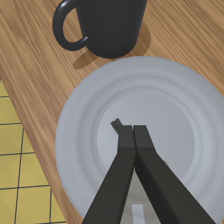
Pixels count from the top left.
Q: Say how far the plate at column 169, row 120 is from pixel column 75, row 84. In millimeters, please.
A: 128 mm.
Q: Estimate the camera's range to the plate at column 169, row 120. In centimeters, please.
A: 17.4 cm.
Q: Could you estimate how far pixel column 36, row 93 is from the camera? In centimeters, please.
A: 18.4 cm.
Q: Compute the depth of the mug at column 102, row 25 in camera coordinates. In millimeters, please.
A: 147 mm.
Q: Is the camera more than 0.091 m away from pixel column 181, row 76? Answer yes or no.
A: Yes.
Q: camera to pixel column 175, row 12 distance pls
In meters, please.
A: 0.222 m.
